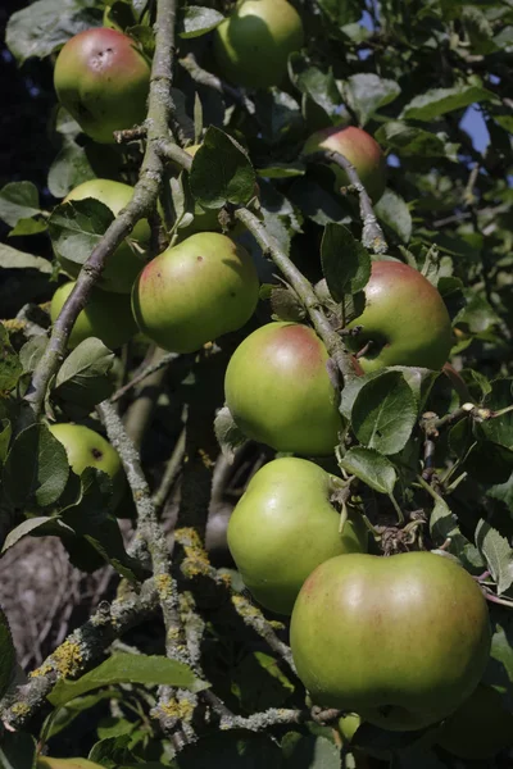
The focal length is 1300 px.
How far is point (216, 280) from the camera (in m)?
0.77
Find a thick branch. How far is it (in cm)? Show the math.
Pixel: (366, 203)
Edges: (328, 150), (386, 251)
Size in the image = √((386 − 328)² + (251 − 150)²) = 116 px
True size ≈ 7.7 cm
Distance from the camera = focal length × true size / size in the image = 1300 × 7.7 / 116 = 86.3 cm
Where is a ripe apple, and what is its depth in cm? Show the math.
Pixel: (391, 637)
Edges: (291, 627), (489, 647)
Size in the image = √((489 − 291)² + (647 − 627)²) = 199 px
True size ≈ 9.4 cm
Distance from the camera = focal length × true size / size in the image = 1300 × 9.4 / 199 = 61.4 cm
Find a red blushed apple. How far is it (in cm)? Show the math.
Pixel: (284, 390)
Edges: (258, 330), (313, 455)
Size in the image = √((313 − 258)² + (455 − 330)²) = 137 px
True size ≈ 7.4 cm
Distance from the camera = focal length × true size / size in the image = 1300 × 7.4 / 137 = 70.2 cm
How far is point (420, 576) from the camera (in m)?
0.61
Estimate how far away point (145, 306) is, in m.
0.79
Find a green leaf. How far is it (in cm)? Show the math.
Pixel: (127, 676)
Edges: (54, 686), (190, 669)
Size in the image = √((190 − 54)² + (686 − 669)²) = 137 px
True size ≈ 6.4 cm
Distance from the camera = focal length × true size / size in the image = 1300 × 6.4 / 137 = 60.7 cm
